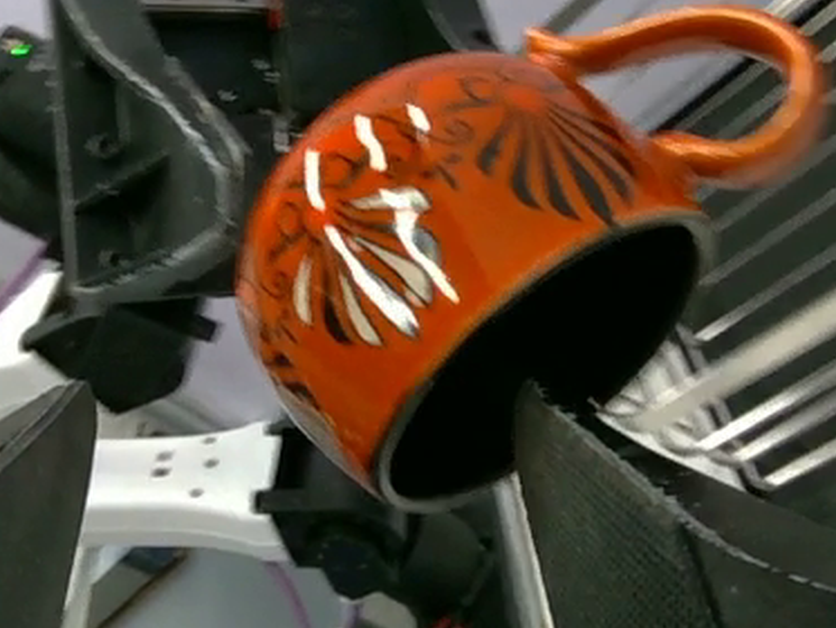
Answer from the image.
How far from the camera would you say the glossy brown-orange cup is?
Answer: By my estimate, the glossy brown-orange cup is 126 mm from the camera.
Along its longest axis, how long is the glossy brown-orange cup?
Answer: Tip to tip, the glossy brown-orange cup measures about 100 mm.
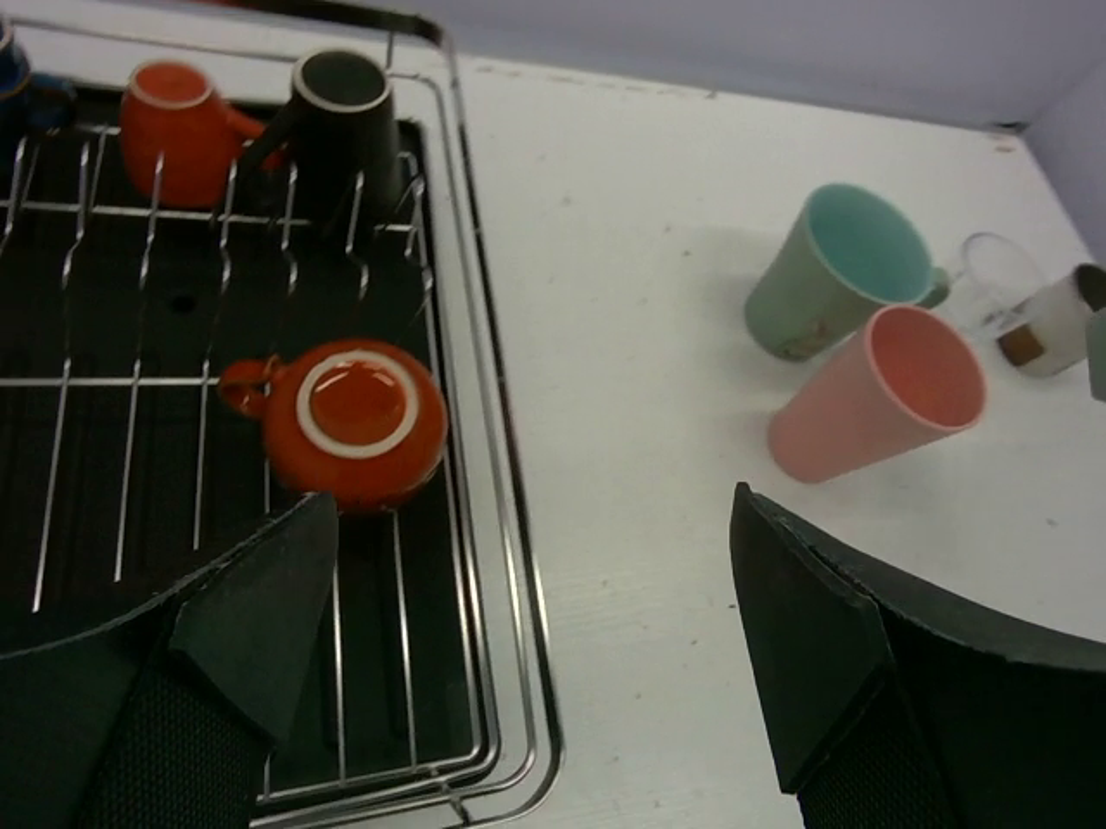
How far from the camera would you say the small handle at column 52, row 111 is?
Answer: By my estimate, the small handle at column 52, row 111 is 351 mm from the camera.
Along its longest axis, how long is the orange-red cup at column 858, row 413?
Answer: Tip to tip, the orange-red cup at column 858, row 413 measures about 137 mm.
